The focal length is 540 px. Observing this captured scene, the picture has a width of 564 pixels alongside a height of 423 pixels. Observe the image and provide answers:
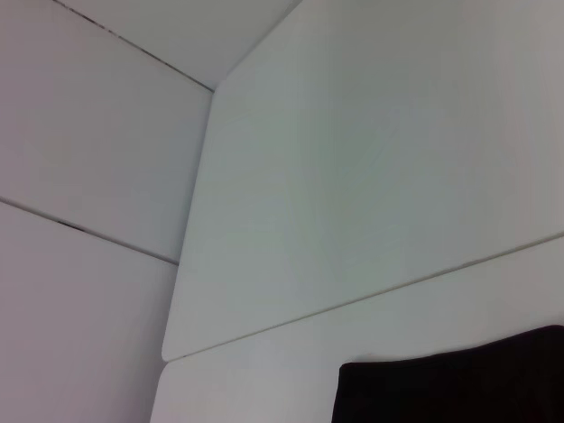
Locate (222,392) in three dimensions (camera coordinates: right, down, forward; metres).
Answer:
(-0.074, 0.227, 0.688)

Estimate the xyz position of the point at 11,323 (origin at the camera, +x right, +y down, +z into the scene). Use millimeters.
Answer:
(-378, 156, 776)

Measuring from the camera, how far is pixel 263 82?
945 millimetres

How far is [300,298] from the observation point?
2.055 ft

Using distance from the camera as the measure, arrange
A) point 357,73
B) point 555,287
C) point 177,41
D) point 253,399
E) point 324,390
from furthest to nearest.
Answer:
point 177,41
point 357,73
point 253,399
point 324,390
point 555,287

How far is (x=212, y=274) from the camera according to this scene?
83.1cm

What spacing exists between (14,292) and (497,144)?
0.67 meters

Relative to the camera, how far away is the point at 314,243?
0.64 m

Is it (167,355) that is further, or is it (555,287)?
(167,355)

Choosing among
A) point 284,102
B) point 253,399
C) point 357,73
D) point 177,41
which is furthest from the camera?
point 177,41

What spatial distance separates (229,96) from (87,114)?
10.20 inches

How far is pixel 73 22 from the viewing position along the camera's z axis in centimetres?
97.4

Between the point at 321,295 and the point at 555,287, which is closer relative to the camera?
the point at 555,287

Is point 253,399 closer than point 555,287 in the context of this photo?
No

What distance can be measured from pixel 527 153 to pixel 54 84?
76.2 cm

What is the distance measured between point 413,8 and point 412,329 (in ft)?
1.31

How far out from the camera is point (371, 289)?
1.756 feet

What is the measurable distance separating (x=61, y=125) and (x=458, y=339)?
0.73 m

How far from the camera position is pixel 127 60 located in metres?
1.02

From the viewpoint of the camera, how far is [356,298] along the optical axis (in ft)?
1.80

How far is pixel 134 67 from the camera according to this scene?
102.7 cm

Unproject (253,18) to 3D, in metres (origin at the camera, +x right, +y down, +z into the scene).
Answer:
(-0.051, -0.344, 0.979)

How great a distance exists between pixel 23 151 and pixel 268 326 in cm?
49.0
